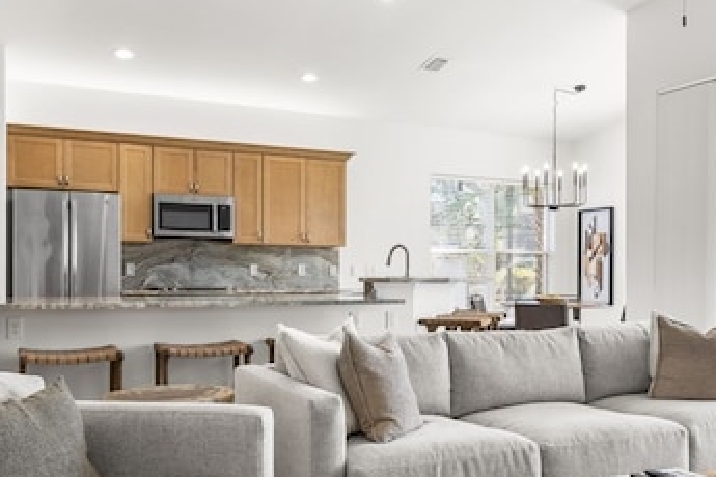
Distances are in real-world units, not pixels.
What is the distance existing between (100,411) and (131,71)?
16.7ft

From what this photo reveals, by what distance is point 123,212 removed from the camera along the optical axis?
6.90 meters

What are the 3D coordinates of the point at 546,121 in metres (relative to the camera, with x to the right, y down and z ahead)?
(2.15, -1.32, 8.40)

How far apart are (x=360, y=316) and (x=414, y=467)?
8.63 feet

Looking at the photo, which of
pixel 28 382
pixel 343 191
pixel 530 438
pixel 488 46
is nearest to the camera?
pixel 28 382

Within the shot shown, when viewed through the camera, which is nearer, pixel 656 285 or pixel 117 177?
pixel 656 285

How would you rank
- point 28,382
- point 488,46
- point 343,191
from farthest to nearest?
point 343,191
point 488,46
point 28,382

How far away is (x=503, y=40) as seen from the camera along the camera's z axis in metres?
6.15

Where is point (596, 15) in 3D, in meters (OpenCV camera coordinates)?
(1.80, -1.67, 5.59)

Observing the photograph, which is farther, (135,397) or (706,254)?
(706,254)

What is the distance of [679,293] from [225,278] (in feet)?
14.4

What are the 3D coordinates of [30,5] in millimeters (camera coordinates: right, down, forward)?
(-2274, -1616, 5477)

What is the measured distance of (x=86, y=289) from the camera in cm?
649

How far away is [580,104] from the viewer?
7.80m

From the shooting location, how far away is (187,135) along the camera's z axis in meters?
7.50

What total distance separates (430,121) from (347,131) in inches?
37.0

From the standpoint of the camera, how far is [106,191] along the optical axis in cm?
683

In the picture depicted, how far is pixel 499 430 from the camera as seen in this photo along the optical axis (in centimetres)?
288

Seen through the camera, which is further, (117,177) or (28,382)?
(117,177)

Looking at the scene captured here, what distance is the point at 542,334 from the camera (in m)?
3.61

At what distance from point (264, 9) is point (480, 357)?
3.40 meters

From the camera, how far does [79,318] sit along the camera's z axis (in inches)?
173

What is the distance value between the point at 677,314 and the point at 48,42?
16.9 feet
